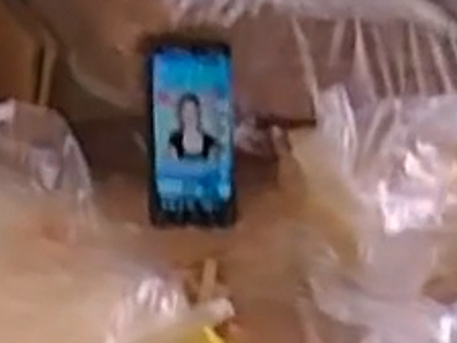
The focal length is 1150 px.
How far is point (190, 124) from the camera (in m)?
0.966
